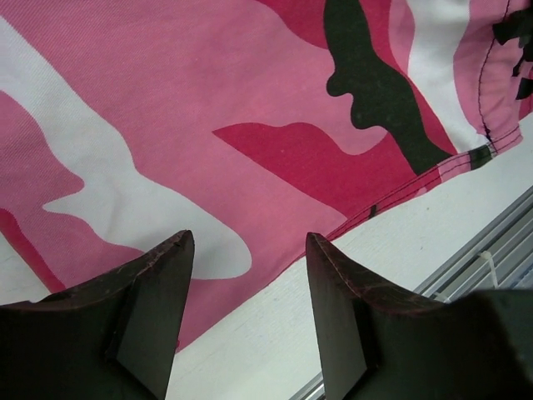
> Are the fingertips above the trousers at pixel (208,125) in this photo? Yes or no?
No.
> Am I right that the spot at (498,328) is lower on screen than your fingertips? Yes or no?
Yes.
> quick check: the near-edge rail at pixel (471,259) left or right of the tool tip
Relative to the end effector, the near-edge rail at pixel (471,259) falls on the right.
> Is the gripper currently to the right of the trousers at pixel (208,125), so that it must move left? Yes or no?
yes
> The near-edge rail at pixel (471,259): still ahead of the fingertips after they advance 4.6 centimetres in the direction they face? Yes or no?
yes
